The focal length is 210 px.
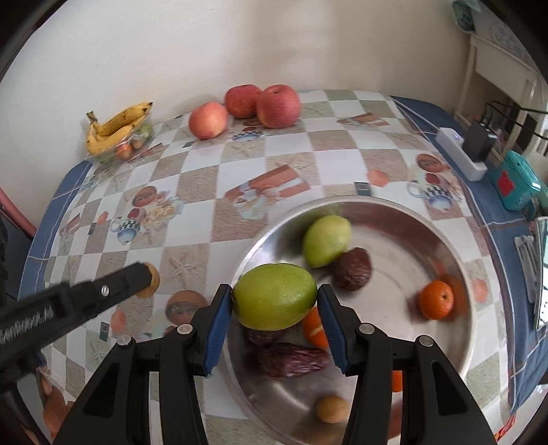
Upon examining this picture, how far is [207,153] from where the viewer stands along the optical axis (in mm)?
301

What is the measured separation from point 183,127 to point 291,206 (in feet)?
1.106

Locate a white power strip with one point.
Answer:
(461, 152)

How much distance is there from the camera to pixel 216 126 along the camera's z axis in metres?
0.311

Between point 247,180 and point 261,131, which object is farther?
point 261,131

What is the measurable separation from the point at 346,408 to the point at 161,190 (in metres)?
0.344

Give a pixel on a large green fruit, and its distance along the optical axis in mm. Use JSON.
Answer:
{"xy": [275, 296], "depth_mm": 105}

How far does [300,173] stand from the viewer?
0.819 ft

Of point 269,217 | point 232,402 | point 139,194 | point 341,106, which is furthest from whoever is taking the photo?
point 341,106

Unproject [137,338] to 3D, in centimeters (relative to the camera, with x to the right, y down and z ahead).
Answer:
(-14.7, 11.2, 17.4)

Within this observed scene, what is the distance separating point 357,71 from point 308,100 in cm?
15.1

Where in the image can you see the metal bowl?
[456, 260]

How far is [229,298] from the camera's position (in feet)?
0.366

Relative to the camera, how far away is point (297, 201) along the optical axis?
0.233 metres

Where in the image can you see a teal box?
(514, 185)

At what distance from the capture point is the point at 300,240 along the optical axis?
0.648 ft

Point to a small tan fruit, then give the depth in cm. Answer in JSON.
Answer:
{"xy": [331, 408], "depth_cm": 11.2}

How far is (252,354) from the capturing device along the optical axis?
15.1 centimetres

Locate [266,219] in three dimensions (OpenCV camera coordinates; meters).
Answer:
(-0.007, -0.017, 0.229)

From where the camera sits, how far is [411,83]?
32.8 centimetres

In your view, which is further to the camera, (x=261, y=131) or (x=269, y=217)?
(x=261, y=131)

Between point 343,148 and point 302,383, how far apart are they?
0.917ft
